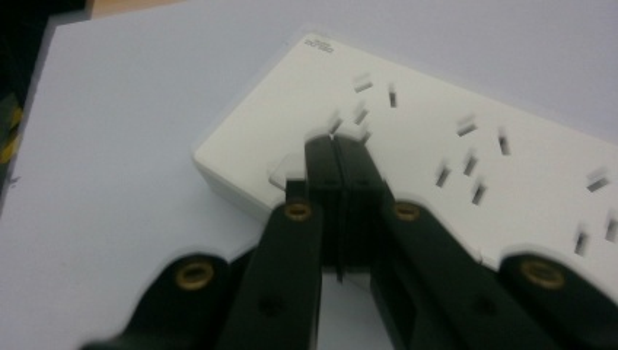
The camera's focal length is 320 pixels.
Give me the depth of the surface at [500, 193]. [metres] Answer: 0.112
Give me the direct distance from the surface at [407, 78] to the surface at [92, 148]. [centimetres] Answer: 16.1
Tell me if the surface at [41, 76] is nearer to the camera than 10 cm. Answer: No
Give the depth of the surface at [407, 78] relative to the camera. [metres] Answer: 0.143
